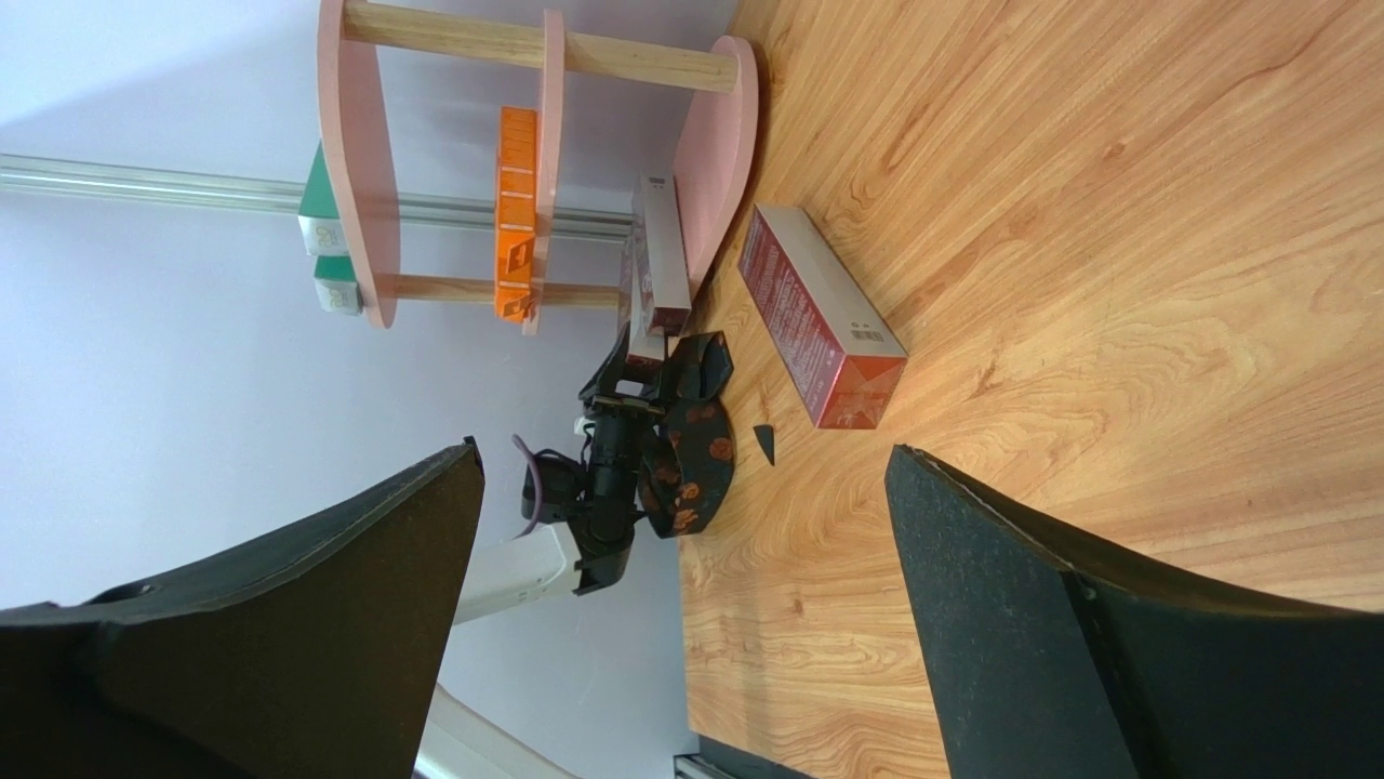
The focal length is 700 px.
The long dark red toothpaste carton at (843,355) measures 0.067 m across.
For the long dark red toothpaste carton at (843,355) versus the small black triangle at (761,428), closer to the camera is the long dark red toothpaste carton.
